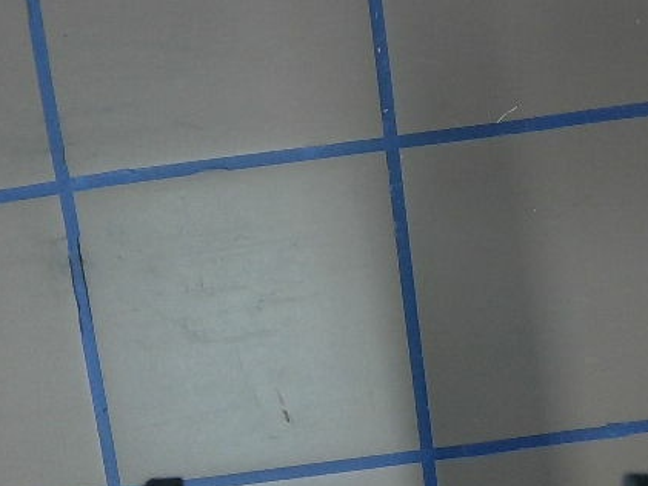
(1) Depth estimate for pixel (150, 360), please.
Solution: Approximately 53.9 cm.
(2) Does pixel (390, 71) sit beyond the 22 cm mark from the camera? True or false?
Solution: True.
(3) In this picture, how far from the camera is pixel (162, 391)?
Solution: Approximately 54.2 cm.
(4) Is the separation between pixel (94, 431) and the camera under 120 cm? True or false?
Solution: True.
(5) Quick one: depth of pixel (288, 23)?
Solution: Approximately 50.7 cm.
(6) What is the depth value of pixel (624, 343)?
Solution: Approximately 53.0 cm.
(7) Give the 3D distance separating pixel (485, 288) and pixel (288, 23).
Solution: Approximately 24.1 cm.
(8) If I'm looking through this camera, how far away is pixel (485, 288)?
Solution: Approximately 52.7 cm.
